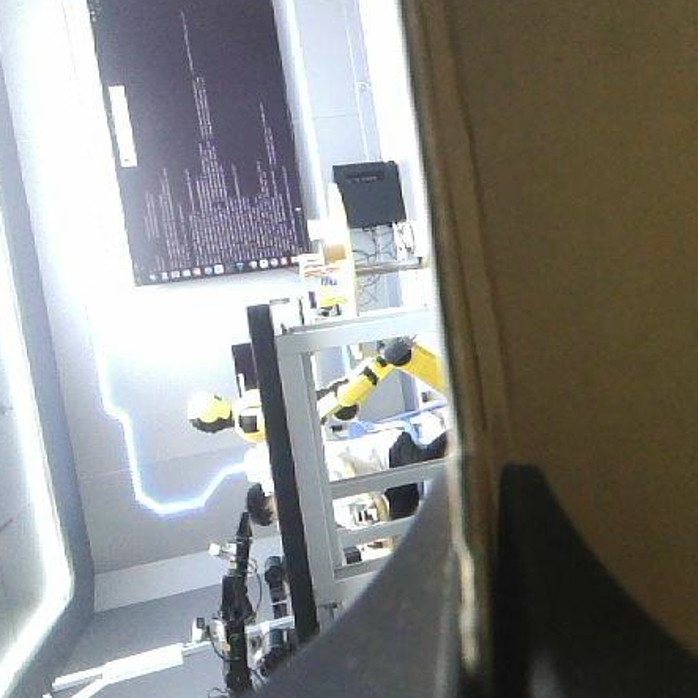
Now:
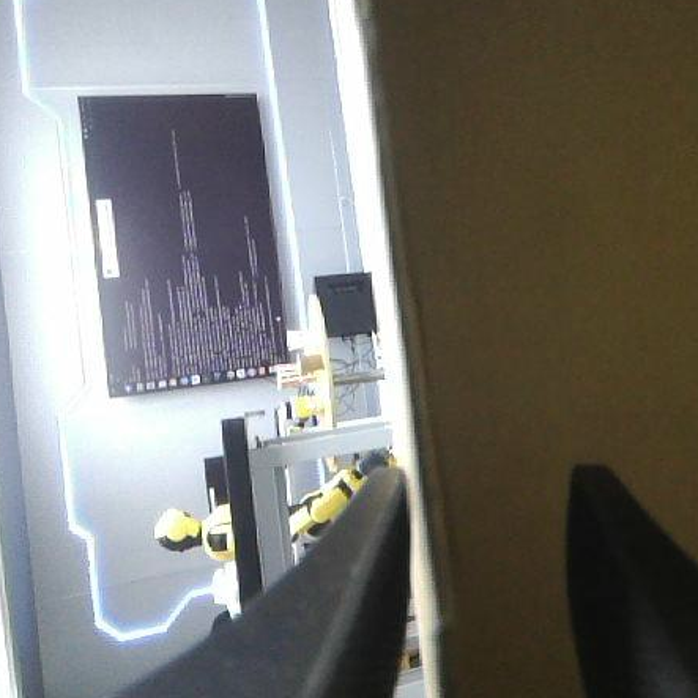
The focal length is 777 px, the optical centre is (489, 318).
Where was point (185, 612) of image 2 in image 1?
[220, 488]
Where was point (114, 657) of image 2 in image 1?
[155, 529]
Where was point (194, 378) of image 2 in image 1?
[217, 268]
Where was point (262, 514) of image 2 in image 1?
[290, 398]
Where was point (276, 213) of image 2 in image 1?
[292, 98]
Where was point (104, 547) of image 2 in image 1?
[139, 428]
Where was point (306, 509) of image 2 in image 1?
[333, 394]
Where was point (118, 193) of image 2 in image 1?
[132, 79]
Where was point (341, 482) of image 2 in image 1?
[366, 369]
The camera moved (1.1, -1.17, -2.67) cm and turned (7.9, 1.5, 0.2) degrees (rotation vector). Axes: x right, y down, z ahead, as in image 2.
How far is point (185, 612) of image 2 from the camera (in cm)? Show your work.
In image 1: (220, 488)
Lens distortion: small
Corrected for the turn = (220, 488) rotated by (-7.9, -1.5, -0.2) degrees = (186, 608)
Shift in y = 608 − 612 = -4 px, too small to triangulate
Depth by eye ≈ 451.4 cm
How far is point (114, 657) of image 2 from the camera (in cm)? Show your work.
In image 1: (155, 529)
Lens distortion: small
Corrected for the turn = (155, 529) rotated by (-7.9, -1.5, -0.2) degrees = (114, 654)
Shift in y = 654 − 657 = -3 px, too small to triangulate
Depth by eye ≈ 441.2 cm
